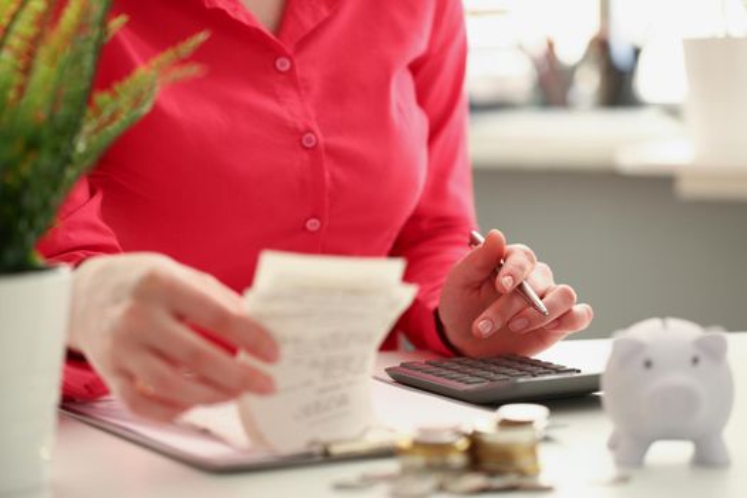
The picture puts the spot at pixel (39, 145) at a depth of 1.2 metres.
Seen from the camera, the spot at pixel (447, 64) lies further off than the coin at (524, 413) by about 0.6 metres.
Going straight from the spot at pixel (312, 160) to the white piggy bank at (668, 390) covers 0.5 metres.
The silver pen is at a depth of 1.5 metres.
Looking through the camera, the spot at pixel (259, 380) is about 1.2 metres away.
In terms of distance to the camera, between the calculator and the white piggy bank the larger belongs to the calculator.
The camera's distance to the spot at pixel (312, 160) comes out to 1.7 metres.
